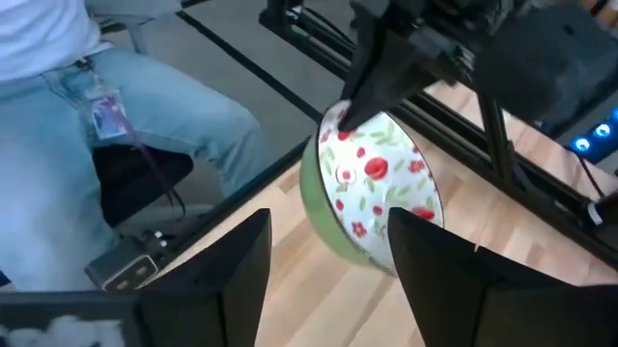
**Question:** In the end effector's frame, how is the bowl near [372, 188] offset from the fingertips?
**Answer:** Right by 0.040 m / down by 0.045 m / forward by 0.135 m.

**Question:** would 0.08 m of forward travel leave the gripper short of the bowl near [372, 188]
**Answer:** Yes.

